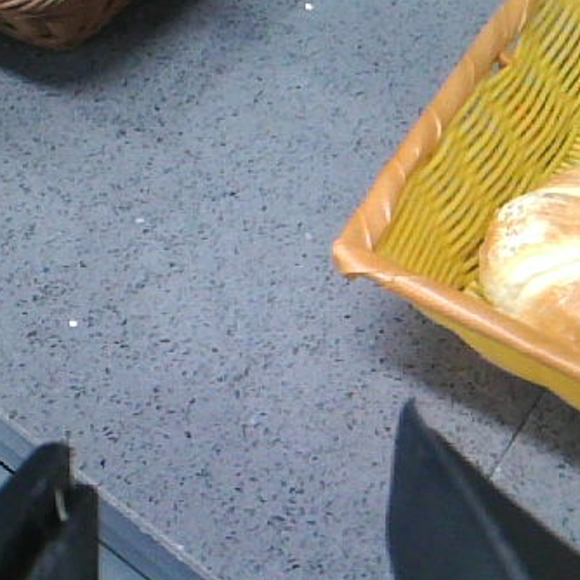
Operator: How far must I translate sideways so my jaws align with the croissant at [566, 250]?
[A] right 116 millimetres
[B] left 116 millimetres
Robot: A
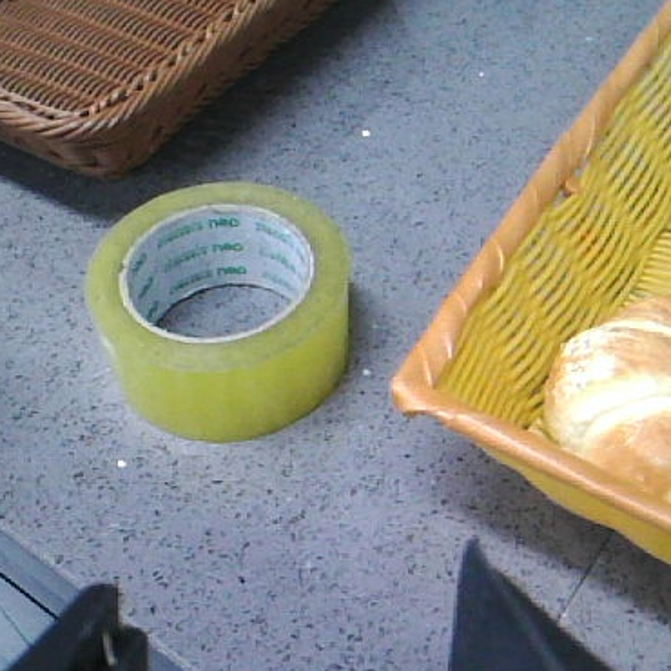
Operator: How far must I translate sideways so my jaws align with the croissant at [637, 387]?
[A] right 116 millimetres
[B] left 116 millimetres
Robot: A
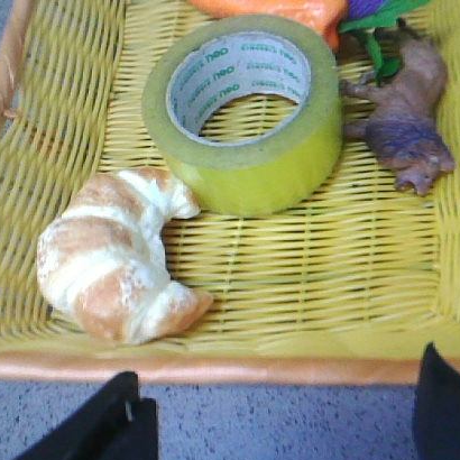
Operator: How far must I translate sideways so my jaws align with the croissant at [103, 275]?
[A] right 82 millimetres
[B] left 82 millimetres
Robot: B
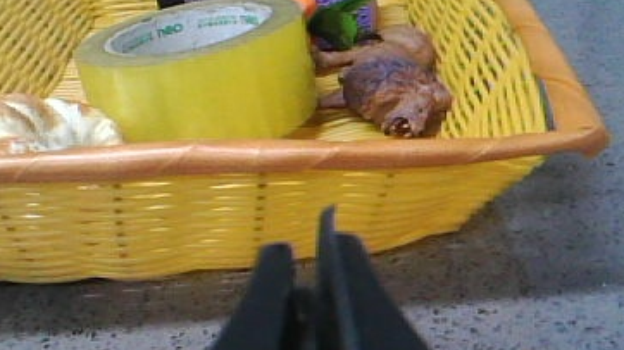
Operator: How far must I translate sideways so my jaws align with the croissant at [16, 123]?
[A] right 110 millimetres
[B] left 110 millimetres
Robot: B
